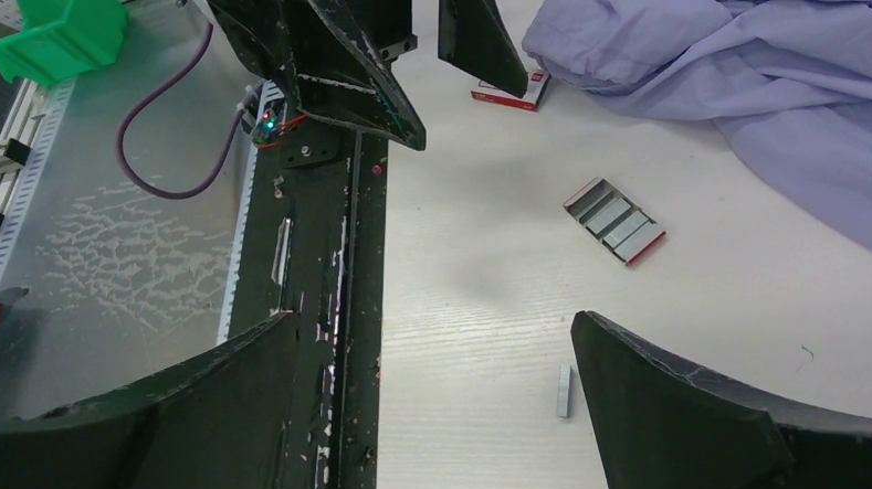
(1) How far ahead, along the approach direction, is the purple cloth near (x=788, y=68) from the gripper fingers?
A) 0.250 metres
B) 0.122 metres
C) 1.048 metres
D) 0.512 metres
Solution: A) 0.250 metres
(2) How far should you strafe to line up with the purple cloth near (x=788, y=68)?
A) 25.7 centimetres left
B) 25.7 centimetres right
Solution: B) 25.7 centimetres right
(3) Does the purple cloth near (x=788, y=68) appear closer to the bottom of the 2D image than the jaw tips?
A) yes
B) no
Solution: B) no
